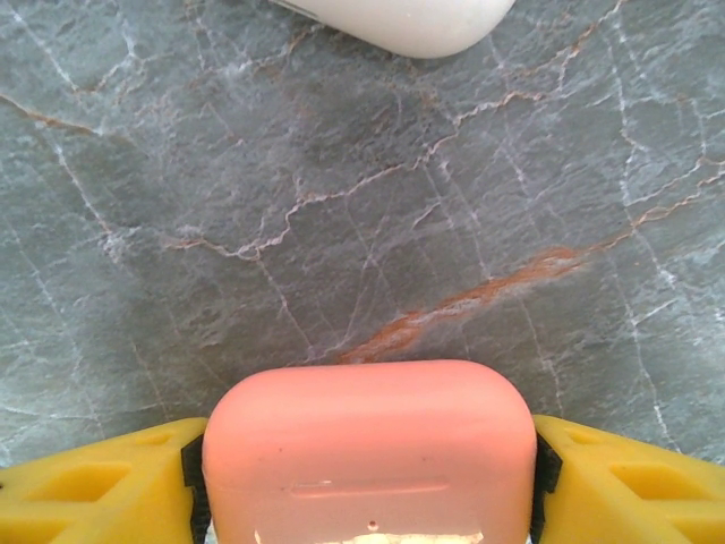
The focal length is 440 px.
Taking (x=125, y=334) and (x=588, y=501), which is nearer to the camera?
(x=588, y=501)

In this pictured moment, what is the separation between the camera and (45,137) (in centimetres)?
7.9

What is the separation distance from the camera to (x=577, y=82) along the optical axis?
0.254 feet

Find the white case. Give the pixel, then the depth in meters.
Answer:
(397,17), 0.061 meters

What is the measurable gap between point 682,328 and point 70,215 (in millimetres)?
121

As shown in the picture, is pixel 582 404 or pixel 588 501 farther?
pixel 582 404

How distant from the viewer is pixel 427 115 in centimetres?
7.8

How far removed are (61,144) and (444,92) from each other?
6.9 cm

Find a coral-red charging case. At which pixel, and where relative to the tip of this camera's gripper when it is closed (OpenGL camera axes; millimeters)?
(368, 455), offset (0, 5, 21)

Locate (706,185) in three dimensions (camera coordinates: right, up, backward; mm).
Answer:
(63, 16, -82)

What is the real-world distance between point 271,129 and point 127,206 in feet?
0.101

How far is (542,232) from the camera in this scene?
0.084m

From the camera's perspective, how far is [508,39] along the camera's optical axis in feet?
0.248

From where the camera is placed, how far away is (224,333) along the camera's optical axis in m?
0.088

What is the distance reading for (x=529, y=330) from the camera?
0.088 metres

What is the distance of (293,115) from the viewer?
0.257 feet

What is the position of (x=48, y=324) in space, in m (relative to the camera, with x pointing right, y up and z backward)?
(-0.064, -0.011, -0.087)

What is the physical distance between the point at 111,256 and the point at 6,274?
0.069 ft
